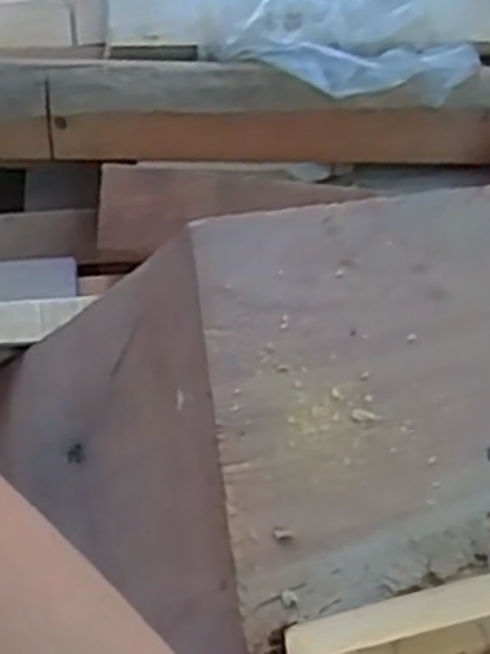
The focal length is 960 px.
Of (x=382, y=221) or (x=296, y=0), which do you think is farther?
(x=296, y=0)

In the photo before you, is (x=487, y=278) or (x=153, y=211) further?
(x=153, y=211)

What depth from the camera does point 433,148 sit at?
600mm

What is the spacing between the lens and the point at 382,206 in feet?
1.53

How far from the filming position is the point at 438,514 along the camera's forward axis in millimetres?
398

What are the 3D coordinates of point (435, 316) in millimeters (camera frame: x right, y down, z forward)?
(87, -4, 439)

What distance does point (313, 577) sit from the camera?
1.277 feet

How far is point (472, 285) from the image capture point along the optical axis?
445 mm

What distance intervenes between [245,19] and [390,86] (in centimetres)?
9.3

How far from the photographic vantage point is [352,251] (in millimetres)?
453

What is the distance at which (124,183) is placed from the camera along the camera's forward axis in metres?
0.58

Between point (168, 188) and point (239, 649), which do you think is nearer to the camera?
point (239, 649)

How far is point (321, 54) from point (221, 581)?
322 millimetres

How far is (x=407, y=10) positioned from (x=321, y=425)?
0.959 feet

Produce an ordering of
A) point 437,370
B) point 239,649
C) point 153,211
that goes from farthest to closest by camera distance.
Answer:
point 153,211, point 437,370, point 239,649

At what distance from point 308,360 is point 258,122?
0.22 metres

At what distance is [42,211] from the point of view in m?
0.61

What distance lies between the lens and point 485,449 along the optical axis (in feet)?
1.35

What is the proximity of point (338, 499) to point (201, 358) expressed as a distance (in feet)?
0.30

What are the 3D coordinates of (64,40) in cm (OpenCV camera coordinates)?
(-11.1, -17.5, 63.0)

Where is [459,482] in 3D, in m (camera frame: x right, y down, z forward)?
(0.092, 0.067, 0.405)

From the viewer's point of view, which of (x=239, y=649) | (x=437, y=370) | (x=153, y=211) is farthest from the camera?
(x=153, y=211)

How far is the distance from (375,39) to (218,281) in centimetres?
23.0
